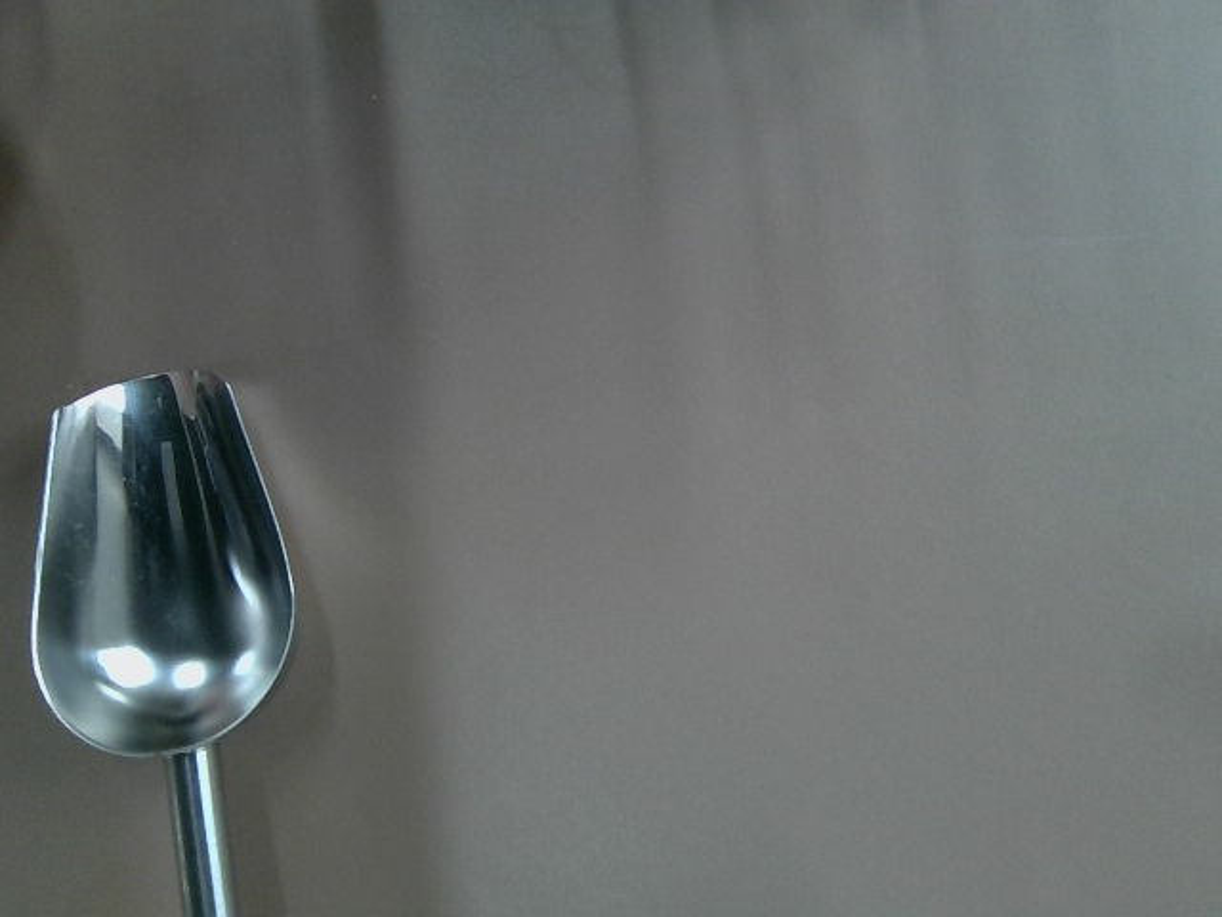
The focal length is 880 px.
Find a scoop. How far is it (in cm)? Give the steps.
Location: (163, 583)
Opposite edges: (33, 643), (289, 643)
Size in the image = 289 - 33 = 256 px
Real size ~ 9.5 cm
Distance from the camera = focal length * real size / size in the image = 880 * 9.5 / 256 = 32.7 cm
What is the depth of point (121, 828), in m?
0.367
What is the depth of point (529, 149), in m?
0.372
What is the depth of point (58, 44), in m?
0.365
